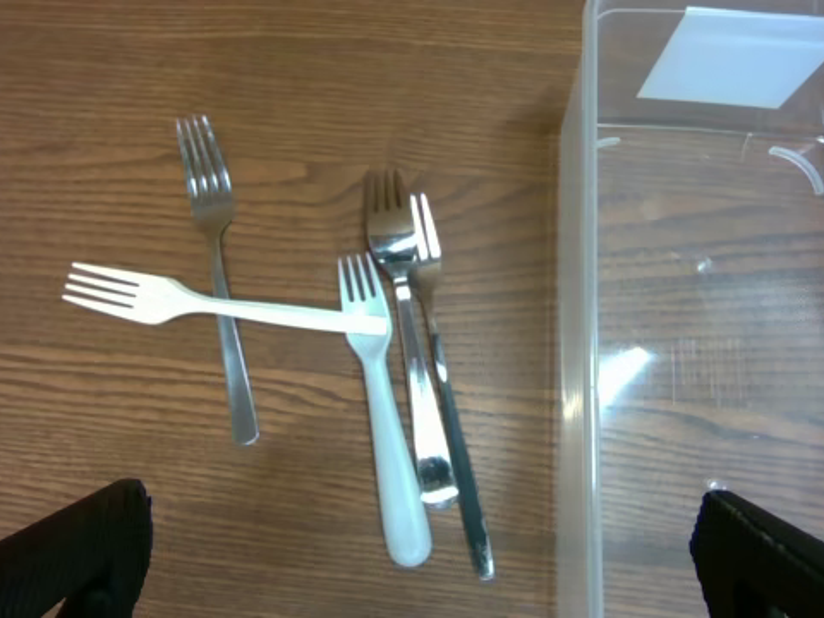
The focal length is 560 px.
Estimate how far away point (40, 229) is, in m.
0.319
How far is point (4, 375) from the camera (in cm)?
29.9
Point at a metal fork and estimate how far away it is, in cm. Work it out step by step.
Position in the image: (392, 237)
Endpoints: (378, 173), (448, 506)
Size in the image = √((448 − 378)² + (506 − 173)²) = 340 px
True size ≈ 18.8 cm
Depth = focal length × true size ÷ size in the image = 560 × 18.8 ÷ 340 = 31.0 cm
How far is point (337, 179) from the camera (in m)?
0.327
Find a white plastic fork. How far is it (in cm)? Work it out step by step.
Position in the image: (146, 299)
Endpoints: (66, 284), (342, 332)
Size in the image = √((342 − 66)² + (332 − 284)²) = 280 px
True size ≈ 15.9 cm
Depth = focal length × true size ÷ size in the image = 560 × 15.9 ÷ 280 = 31.8 cm
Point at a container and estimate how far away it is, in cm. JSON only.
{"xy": [764, 177], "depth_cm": 32.7}
